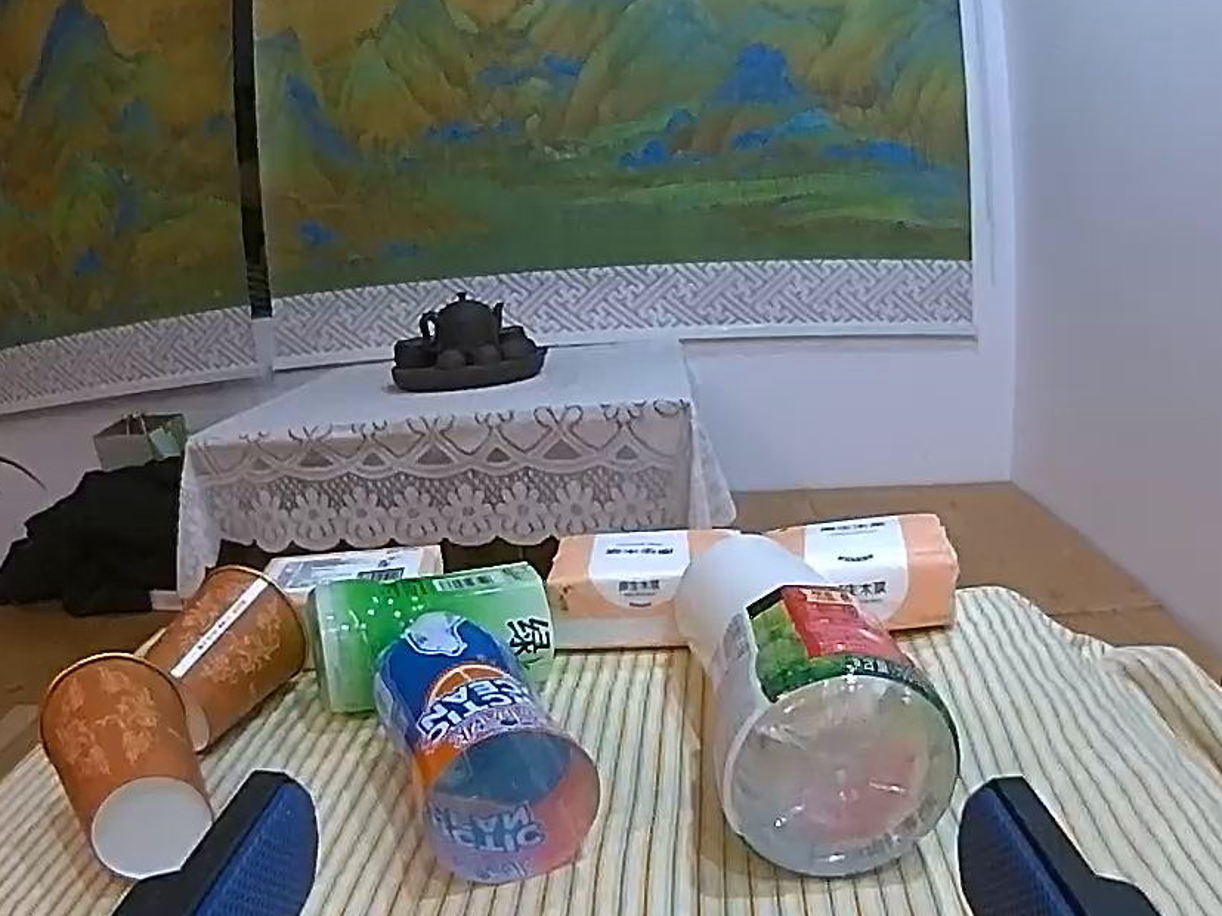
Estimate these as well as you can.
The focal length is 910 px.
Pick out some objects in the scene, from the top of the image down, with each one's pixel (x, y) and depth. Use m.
dark teapot: [464, 325]; 1.399 m
white lace tablecloth: [611, 436]; 1.157 m
brown paper cup: [240, 638]; 0.424 m
brown paper cup: [114, 727]; 0.316 m
clear plastic jar: [829, 752]; 0.294 m

